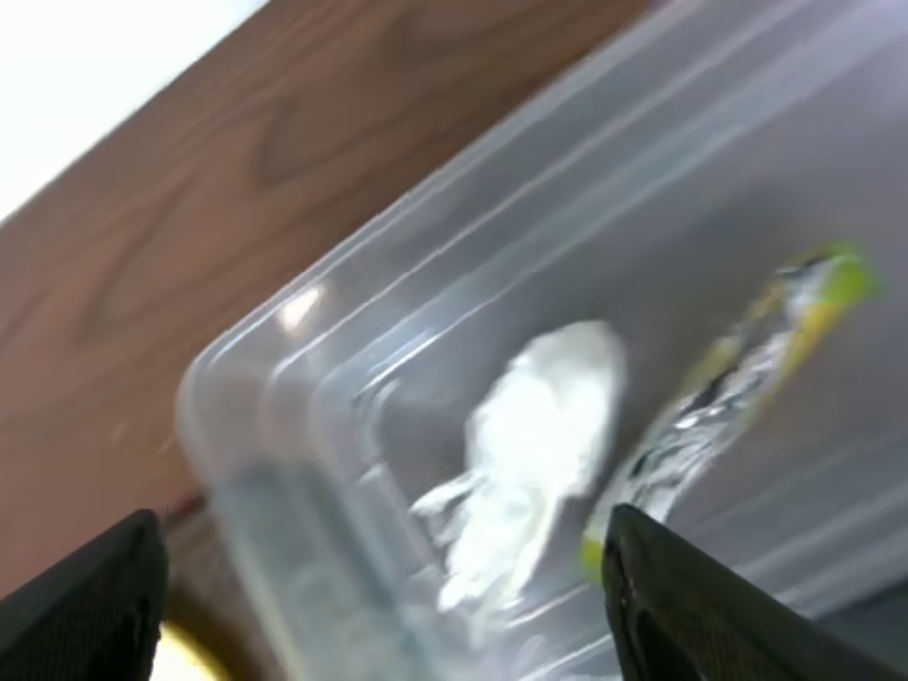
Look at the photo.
In the image, going from the snack wrapper near (757,360) to the tissue near (532,464), is the direction up or down? Answer: down
Horizontal direction for moving the tissue near (532,464) to the snack wrapper near (757,360)? (left/right) Answer: right
After the gripper moves 200 mm in its pointing direction, are the fingertips short of the point level with the tissue near (532,464)? Yes or no? Answer: no
